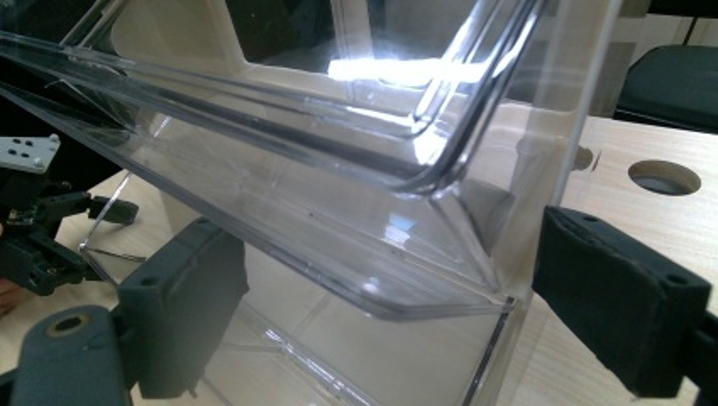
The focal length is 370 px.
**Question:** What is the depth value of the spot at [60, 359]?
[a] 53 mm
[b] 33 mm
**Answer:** a

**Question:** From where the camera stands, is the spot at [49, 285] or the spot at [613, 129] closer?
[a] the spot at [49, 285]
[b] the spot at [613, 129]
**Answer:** a

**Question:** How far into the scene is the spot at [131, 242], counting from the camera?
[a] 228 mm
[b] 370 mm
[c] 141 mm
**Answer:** b

